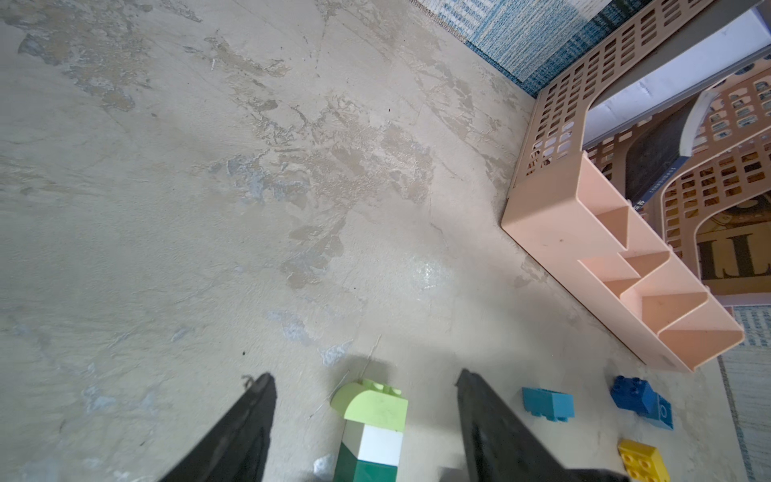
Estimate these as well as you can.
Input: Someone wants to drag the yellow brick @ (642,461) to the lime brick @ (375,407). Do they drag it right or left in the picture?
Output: left
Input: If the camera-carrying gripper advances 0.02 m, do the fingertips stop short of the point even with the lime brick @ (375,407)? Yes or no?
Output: yes
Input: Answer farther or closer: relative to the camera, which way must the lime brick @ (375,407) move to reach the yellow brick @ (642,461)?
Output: farther
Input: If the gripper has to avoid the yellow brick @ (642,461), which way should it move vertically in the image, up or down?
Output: up
